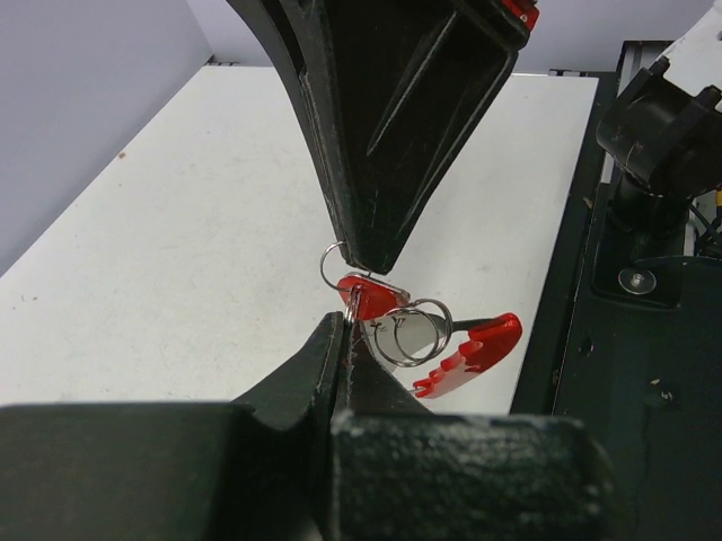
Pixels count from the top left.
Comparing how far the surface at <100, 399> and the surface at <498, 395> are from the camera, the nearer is the surface at <498, 395>.
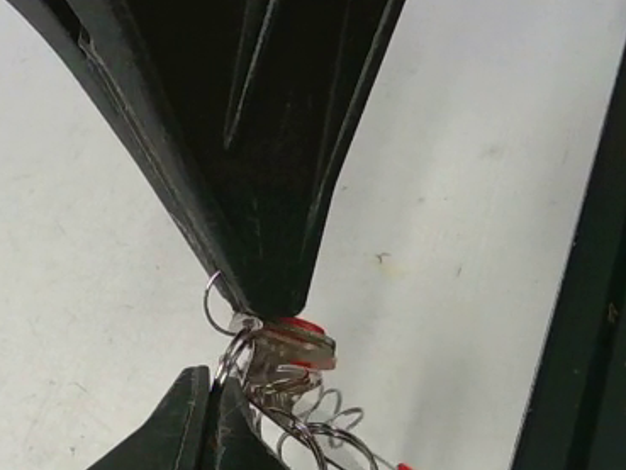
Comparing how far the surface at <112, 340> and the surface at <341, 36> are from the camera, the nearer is the surface at <341, 36>.
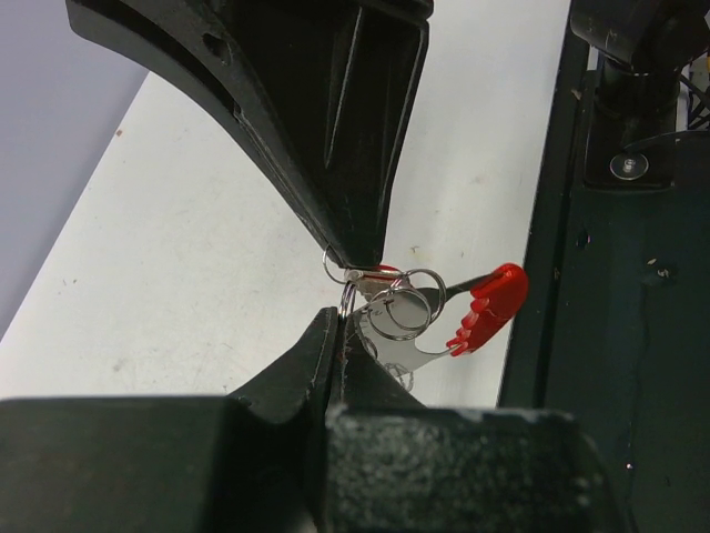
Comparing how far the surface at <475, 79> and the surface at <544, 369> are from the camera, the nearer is the surface at <544, 369>.
